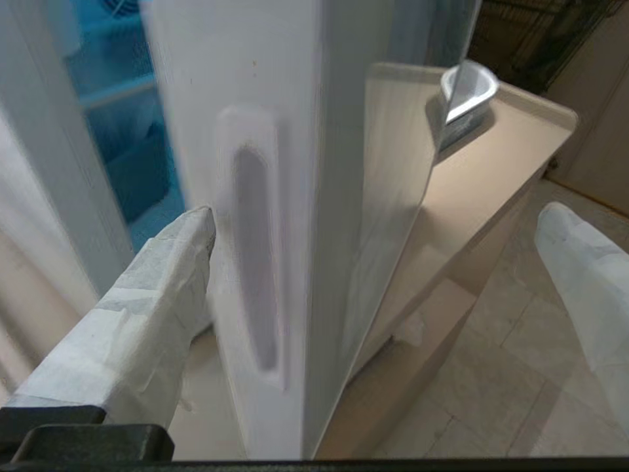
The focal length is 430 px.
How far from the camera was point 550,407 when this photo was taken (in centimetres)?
132.5

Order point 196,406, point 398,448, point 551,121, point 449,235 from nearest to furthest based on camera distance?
point 196,406
point 449,235
point 551,121
point 398,448

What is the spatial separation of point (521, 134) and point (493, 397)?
37.38 inches

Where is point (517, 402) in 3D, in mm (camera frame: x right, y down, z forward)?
(665, 544, 1332)

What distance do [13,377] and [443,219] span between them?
19.30 inches

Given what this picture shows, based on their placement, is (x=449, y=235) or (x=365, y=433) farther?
(x=365, y=433)

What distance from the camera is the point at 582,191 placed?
1.937 metres

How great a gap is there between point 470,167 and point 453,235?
17.3 cm

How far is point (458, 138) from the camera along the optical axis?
717 mm

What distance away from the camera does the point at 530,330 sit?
152.2 centimetres

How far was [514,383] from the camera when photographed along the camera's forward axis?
4.519ft

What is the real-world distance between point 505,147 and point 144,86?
0.575m

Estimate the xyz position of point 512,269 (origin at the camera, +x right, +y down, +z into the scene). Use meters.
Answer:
(0.833, 0.138, 1.725)

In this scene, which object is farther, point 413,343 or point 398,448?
point 398,448

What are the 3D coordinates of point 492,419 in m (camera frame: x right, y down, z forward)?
(0.560, 0.577, 1.287)

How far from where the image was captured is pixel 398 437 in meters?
1.217

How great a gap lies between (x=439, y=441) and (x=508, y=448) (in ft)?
0.689

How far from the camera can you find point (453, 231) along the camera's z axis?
0.550 m

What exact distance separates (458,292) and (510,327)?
57.5cm

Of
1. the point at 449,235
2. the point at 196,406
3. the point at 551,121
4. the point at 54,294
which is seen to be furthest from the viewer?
the point at 551,121

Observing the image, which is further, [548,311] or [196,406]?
[548,311]

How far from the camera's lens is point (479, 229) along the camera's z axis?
1.838ft

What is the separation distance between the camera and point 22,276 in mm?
464
